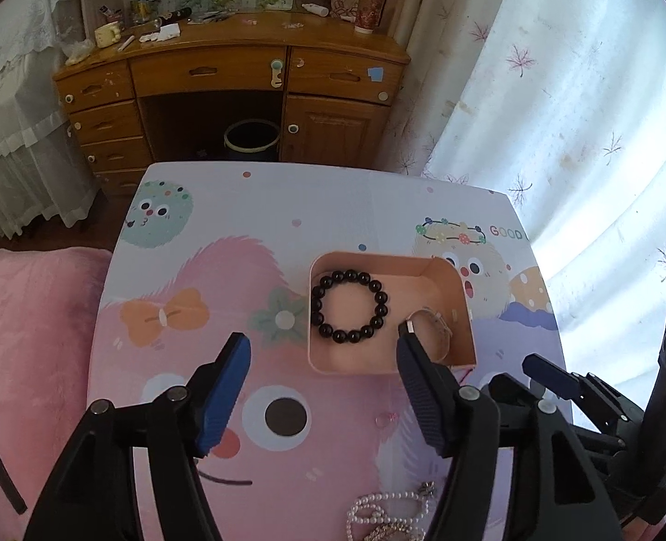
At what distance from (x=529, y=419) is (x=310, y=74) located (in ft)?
2.843

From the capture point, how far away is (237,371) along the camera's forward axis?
9.8cm

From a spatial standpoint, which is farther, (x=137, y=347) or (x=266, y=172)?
(x=266, y=172)

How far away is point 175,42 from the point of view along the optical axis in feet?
1.675

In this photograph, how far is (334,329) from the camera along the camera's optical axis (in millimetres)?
305

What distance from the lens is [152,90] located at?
2.019 ft

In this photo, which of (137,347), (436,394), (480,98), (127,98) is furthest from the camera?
(127,98)

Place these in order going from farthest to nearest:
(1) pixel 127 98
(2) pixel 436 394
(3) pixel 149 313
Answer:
1. (1) pixel 127 98
2. (3) pixel 149 313
3. (2) pixel 436 394

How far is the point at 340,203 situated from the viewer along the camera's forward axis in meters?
0.395

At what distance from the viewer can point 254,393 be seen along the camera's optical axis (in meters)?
0.260

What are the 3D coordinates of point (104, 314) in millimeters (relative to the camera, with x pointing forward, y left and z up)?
(257, 273, -56)

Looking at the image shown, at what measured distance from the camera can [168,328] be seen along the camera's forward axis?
271 millimetres

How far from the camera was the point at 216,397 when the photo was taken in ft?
0.256

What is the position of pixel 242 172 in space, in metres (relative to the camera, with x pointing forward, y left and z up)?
(0.392, 0.135, 0.146)

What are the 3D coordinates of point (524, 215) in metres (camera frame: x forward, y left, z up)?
(0.453, -0.371, 0.101)

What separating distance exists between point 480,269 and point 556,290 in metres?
0.164

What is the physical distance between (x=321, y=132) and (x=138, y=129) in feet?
2.135

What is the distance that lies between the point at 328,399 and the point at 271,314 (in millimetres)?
110

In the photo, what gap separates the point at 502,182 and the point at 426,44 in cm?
44.9

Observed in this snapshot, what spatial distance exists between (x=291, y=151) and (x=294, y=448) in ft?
2.990

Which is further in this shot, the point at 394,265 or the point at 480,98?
the point at 480,98

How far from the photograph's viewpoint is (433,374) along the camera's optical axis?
87 millimetres

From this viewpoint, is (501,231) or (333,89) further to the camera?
(333,89)
